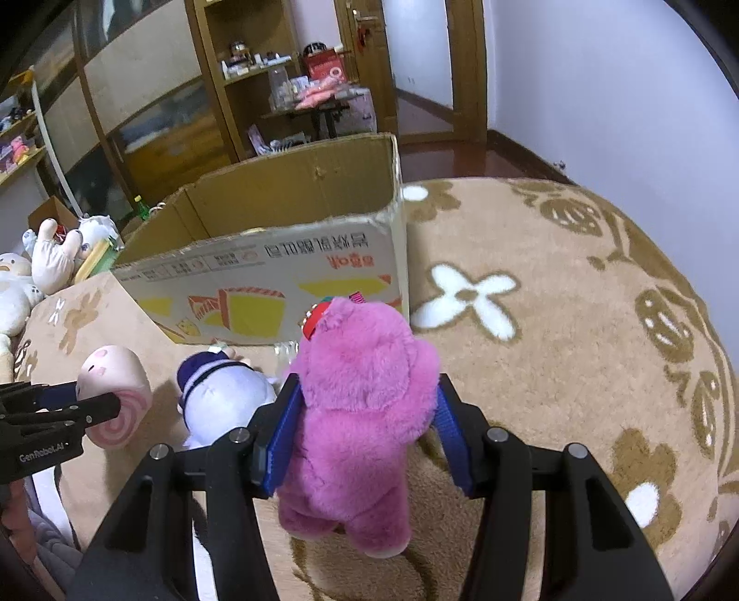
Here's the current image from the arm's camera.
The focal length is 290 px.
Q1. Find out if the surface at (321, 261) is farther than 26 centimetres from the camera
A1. no

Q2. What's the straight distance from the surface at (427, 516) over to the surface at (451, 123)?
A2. 212.0 centimetres

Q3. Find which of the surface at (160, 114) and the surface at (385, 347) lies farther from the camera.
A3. the surface at (160, 114)

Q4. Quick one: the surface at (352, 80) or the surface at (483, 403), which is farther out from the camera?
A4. the surface at (352, 80)

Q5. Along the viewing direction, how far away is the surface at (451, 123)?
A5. 162.8 centimetres

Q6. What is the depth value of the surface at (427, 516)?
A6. 12.8 centimetres

